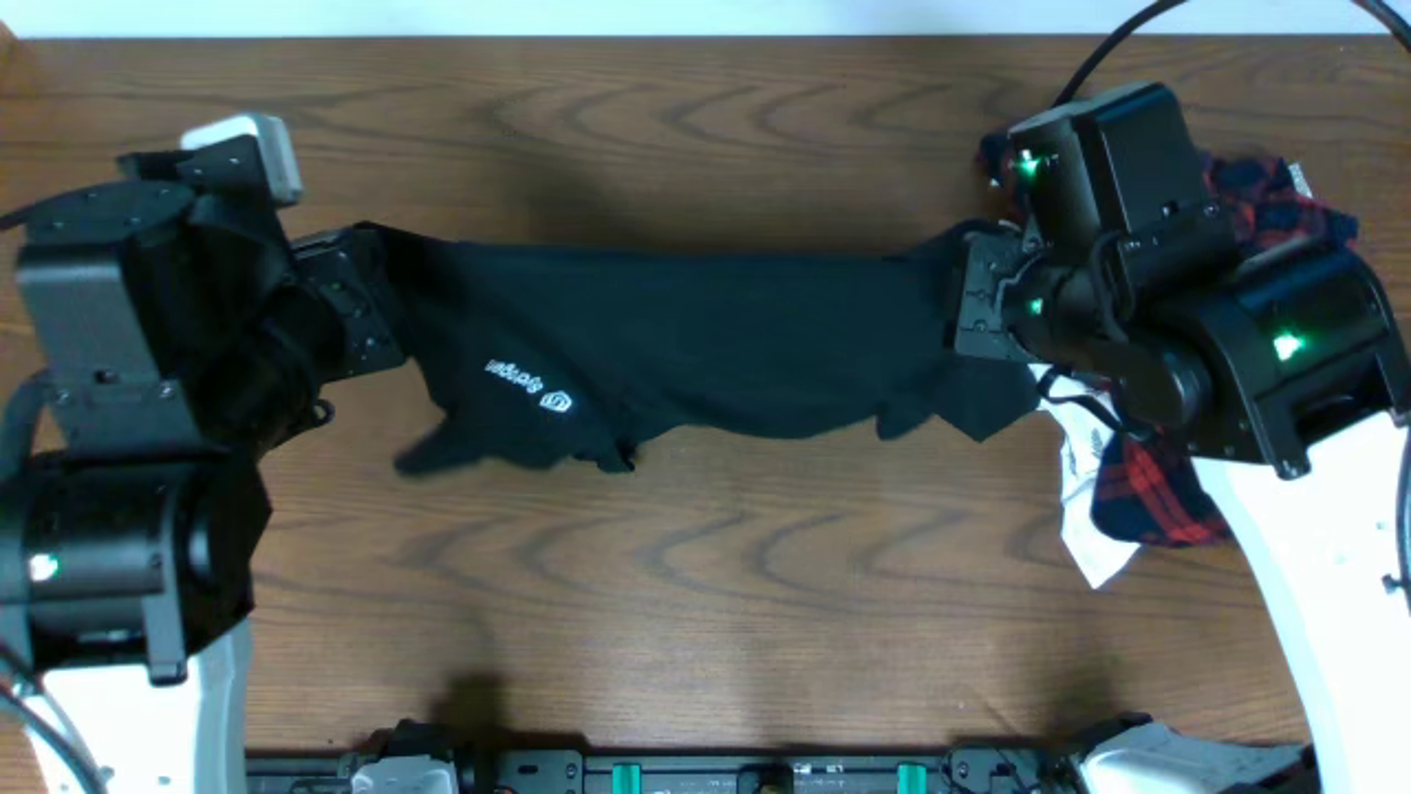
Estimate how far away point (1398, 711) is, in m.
0.37
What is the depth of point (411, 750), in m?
0.68
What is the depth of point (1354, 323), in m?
0.36
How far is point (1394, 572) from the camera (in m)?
0.36
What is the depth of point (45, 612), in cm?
34.0
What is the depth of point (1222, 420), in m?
0.36
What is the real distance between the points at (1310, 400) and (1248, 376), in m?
0.03
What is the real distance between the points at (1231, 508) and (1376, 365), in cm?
7.3
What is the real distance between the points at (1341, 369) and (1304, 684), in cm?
13.5
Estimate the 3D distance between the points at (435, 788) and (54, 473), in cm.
37.9
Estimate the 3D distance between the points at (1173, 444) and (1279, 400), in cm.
5.3
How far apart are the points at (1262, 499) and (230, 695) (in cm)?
38.9
